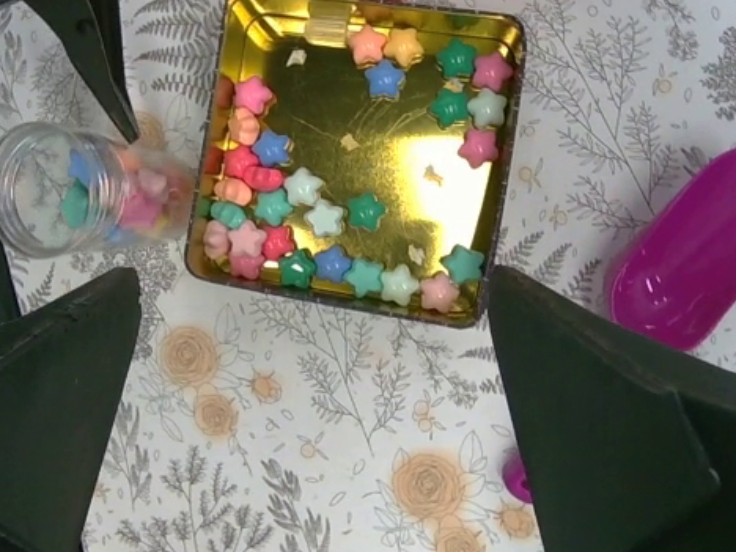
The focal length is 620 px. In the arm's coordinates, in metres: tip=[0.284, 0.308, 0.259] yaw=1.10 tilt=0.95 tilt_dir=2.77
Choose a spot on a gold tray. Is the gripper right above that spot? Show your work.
Gold tray: at (442, 203)
Spot straight below the gripper: (371, 258)
Offset right in the picture: about 0.044 m
Offset up in the picture: about 0.033 m
Picture right, in the arm's axes = (cos(yaw), sin(yaw)) = (cos(1.10), sin(1.10)) = (0.454, 0.891)
Picture up, in the arm's axes = (-sin(yaw), cos(yaw)) = (-0.891, 0.454)
Move = offset right * picture right + offset up * picture up = 0.044 * (0.454, 0.891) + 0.033 * (-0.891, 0.454) = (-0.009, 0.054) m
New position = tip + move = (0.284, 0.308) + (-0.009, 0.054) = (0.275, 0.362) m
Length of the move = sqrt((-0.009)^2 + 0.054^2) = 0.055 m
Lined up (within 0.02 m)? 0.055 >= 0.02, so no
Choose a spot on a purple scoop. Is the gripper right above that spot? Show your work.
Purple scoop: at (691, 264)
Spot straight below the gripper: (371, 258)
Offset right in the picture: about 0.174 m
Offset up in the picture: about -0.002 m
Picture right, in the arm's axes = (cos(yaw), sin(yaw)) = (cos(1.10), sin(1.10)) = (0.454, 0.891)
Picture up, in the arm's axes = (-sin(yaw), cos(yaw)) = (-0.891, 0.454)
Move = offset right * picture right + offset up * picture up = 0.174 * (0.454, 0.891) + (-0.002) * (-0.891, 0.454) = (0.081, 0.154) m
New position = tip + move = (0.284, 0.308) + (0.081, 0.154) = (0.365, 0.462) m
Length of the move = sqrt(0.081^2 + 0.154^2) = 0.174 m
Lined up (within 0.02 m)? 0.174 >= 0.02, so no
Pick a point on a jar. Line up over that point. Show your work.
Jar: at (65, 191)
Spot straight below the gripper: (371, 258)
Offset right in the picture: about -0.133 m
Offset up in the picture: about 0.033 m
Picture right, in the arm's axes = (cos(yaw), sin(yaw)) = (cos(1.10), sin(1.10)) = (0.454, 0.891)
Picture up, in the arm's axes = (-sin(yaw), cos(yaw)) = (-0.891, 0.454)
Move = offset right * picture right + offset up * picture up = -0.133 * (0.454, 0.891) + 0.033 * (-0.891, 0.454) = (-0.090, -0.104) m
New position = tip + move = (0.284, 0.308) + (-0.090, -0.104) = (0.194, 0.204) m
Length of the move = sqrt((-0.090)^2 + (-0.104)^2) = 0.138 m
Lined up already (within 0.02 m)? 0.138 >= 0.02, so no
